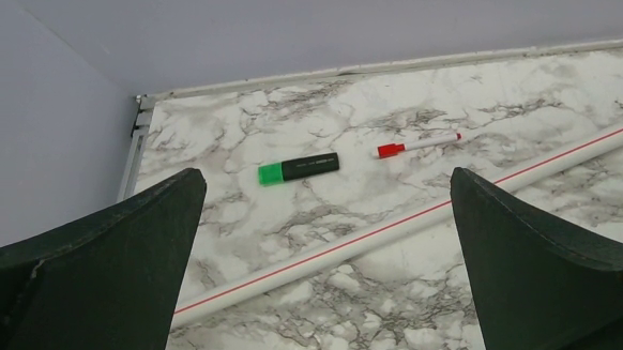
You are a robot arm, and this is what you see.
Prompt: How much do the fingers need to go left or right to get in line with the white pipe at (572, 154)?
Response: right 27.0 centimetres

Prompt: How deep is the red marker at (393, 149) relative to the fingertips, in the gripper's pointing direction?
Response: about 23.5 centimetres

Prompt: On which side, left or right, of the fingers is the red marker at (393, 149)?
Response: right

Prompt: Given the gripper's current pointing direction, how far ahead of the fingertips is the white pipe at (572, 154)?
Response: about 20.4 centimetres

